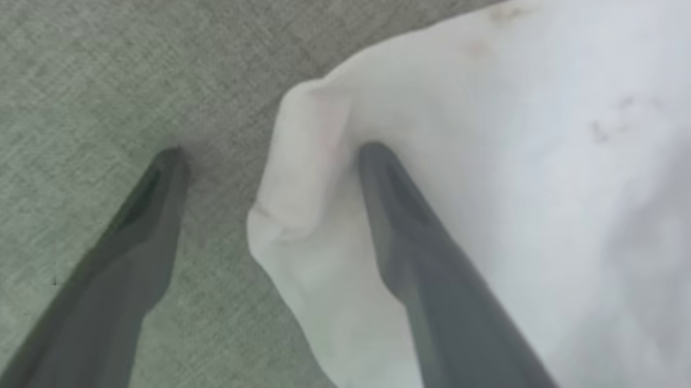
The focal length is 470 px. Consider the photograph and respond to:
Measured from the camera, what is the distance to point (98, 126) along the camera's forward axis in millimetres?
89

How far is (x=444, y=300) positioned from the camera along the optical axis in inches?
2.85

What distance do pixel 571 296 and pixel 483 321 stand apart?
0.055 meters

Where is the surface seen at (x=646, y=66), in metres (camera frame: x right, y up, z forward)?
(0.057, 0.024, 0.090)

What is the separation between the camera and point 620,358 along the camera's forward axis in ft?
0.393

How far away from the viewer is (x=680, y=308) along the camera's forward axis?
0.115 m

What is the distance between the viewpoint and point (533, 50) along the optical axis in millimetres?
87

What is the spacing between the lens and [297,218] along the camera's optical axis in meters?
0.098

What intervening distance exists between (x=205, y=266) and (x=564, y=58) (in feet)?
0.278

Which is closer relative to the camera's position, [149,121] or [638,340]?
[149,121]

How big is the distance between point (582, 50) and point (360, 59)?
0.041 m

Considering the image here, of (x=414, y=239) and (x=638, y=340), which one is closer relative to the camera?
(x=414, y=239)

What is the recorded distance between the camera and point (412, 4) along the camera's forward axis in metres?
0.084

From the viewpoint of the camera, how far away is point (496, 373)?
0.210 feet

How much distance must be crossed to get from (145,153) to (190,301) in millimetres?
37

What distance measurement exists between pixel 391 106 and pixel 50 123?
0.225ft

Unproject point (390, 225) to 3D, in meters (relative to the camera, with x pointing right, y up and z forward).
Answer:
(0.008, -0.005, 0.083)

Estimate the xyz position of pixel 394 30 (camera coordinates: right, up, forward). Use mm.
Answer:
(10, 31, 86)

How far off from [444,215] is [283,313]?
43 millimetres

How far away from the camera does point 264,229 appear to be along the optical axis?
0.101 meters
